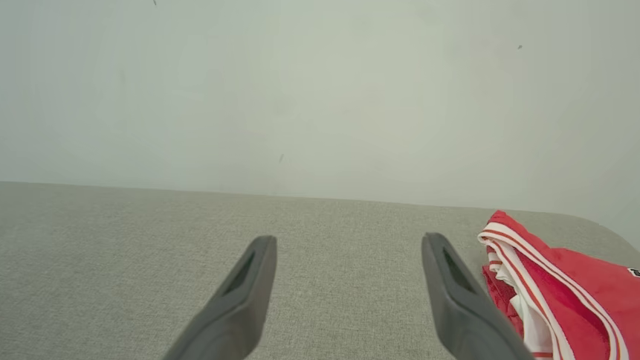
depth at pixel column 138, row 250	0.376 m
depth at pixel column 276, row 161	0.688 m
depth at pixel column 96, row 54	0.684 m
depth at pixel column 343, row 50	0.612 m
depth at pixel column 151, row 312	0.292 m
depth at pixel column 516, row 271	0.272 m
